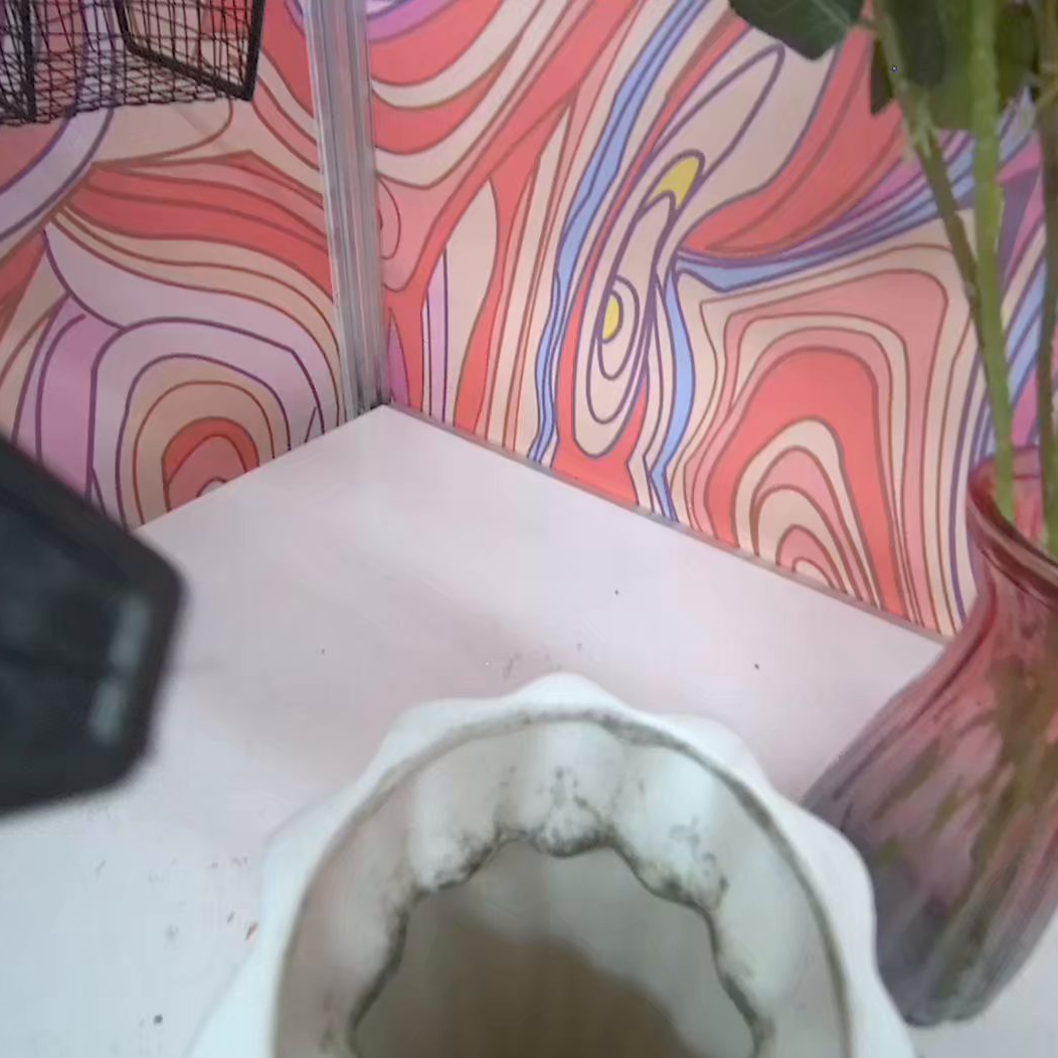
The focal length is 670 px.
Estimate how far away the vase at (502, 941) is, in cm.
7.1
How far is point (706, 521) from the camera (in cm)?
59.4
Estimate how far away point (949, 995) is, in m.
0.272
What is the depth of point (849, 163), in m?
0.428
